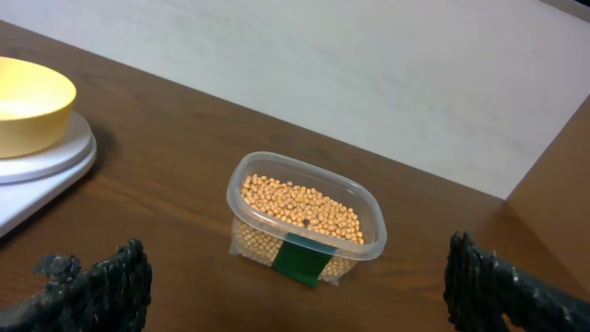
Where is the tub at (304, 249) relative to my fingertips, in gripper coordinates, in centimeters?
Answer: 1.0 right / 11.2 down / 14.3 forward
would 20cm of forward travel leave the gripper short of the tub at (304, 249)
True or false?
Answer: False.
